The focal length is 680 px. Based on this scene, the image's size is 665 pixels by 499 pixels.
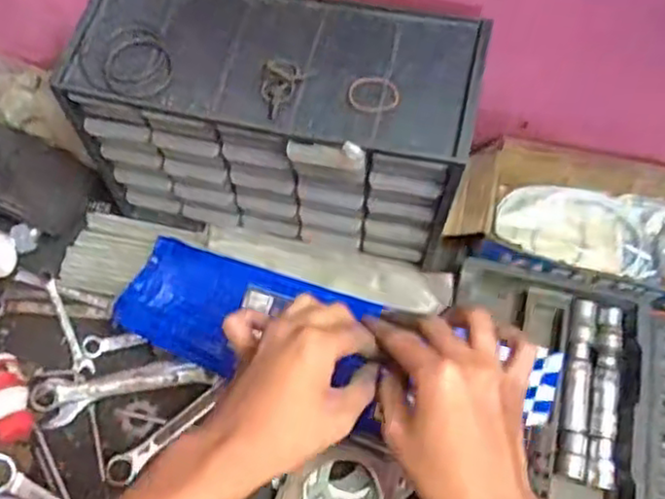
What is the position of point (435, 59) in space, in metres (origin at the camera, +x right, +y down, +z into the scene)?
(0.070, -0.132, 0.480)

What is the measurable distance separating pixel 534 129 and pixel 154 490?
0.494 meters

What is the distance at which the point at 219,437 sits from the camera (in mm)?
384

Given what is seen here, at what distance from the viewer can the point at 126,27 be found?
1.589ft

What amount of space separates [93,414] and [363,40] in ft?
1.257

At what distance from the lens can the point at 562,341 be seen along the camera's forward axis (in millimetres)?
598

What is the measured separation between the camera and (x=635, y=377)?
22.78 inches

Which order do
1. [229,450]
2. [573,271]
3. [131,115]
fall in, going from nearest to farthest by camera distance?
[229,450]
[131,115]
[573,271]

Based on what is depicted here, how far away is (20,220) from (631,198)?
567 millimetres

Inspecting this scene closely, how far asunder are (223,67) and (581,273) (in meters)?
0.344

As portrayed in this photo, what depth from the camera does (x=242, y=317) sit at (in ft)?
1.492

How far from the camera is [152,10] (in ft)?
1.610

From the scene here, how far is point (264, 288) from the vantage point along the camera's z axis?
0.599m

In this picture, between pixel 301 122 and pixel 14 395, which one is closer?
pixel 301 122

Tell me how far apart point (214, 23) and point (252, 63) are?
0.046 meters

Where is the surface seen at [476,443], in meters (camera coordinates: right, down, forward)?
(0.080, 0.109, 0.391)

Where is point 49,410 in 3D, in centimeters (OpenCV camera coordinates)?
(-24.5, 13.9, 56.5)

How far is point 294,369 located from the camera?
0.398 meters

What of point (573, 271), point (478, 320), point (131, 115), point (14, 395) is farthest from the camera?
point (573, 271)

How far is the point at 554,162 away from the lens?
627 millimetres

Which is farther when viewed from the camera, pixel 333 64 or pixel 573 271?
pixel 573 271

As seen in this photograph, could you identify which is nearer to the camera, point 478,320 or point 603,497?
point 478,320

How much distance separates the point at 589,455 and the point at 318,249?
0.276 metres
